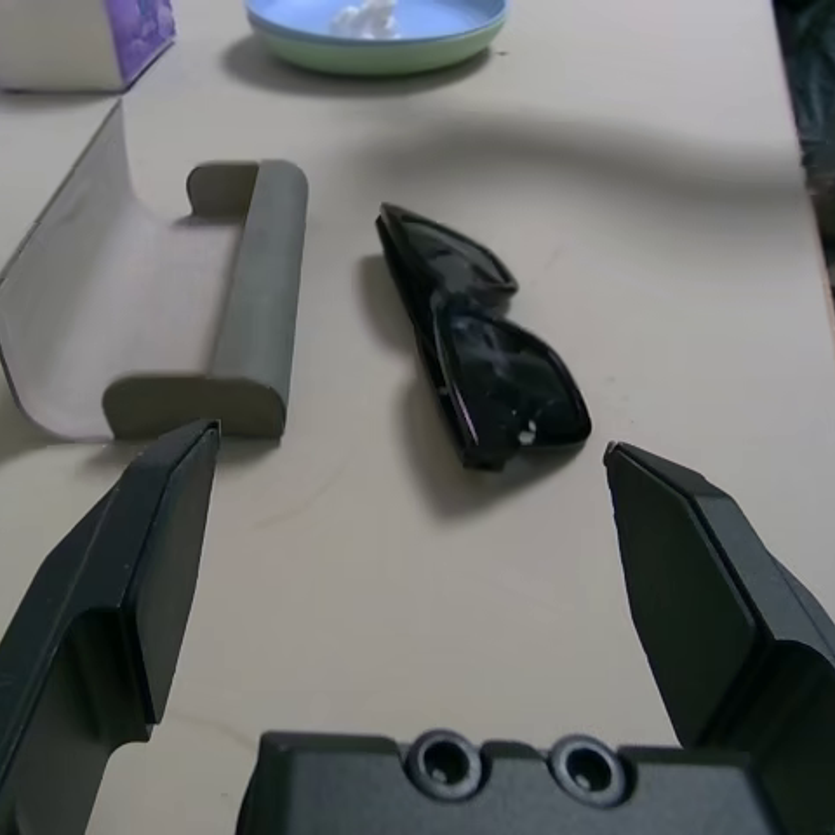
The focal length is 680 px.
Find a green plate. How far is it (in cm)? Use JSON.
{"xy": [380, 58], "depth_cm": 44.5}
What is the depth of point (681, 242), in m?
0.308
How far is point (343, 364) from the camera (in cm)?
25.5
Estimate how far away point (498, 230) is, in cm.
31.9
